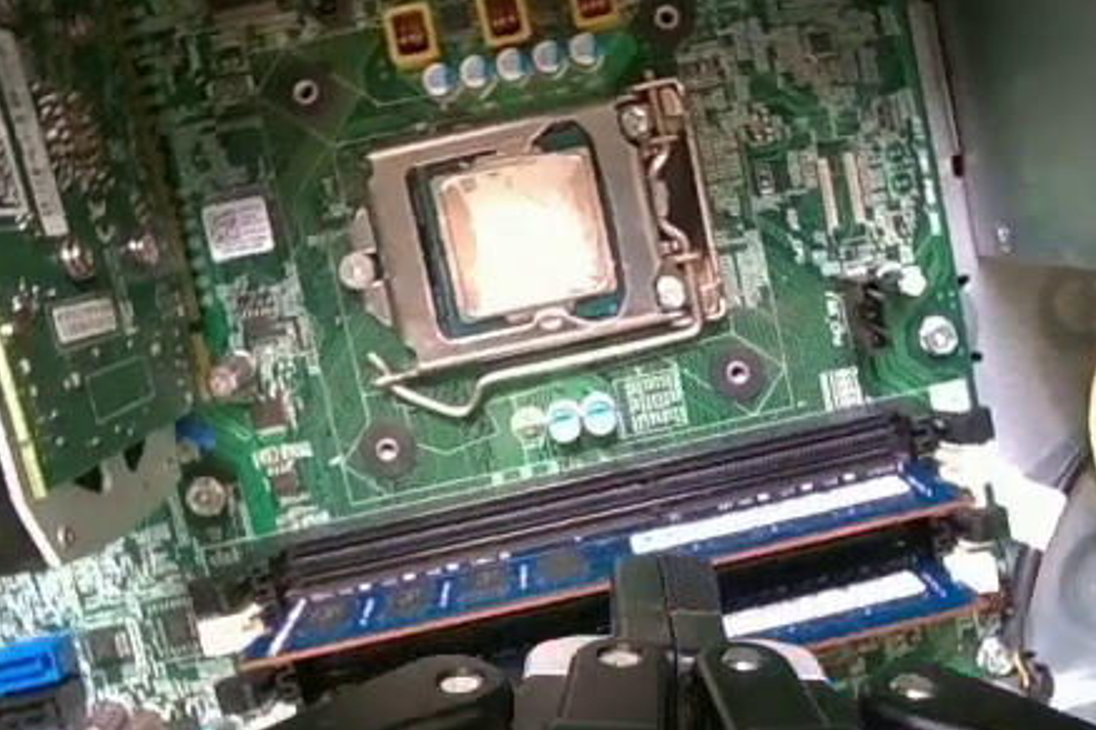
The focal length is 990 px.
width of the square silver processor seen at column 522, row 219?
Around 3.2 cm across.

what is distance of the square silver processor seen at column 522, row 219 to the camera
Somewhere near 20.0 cm.

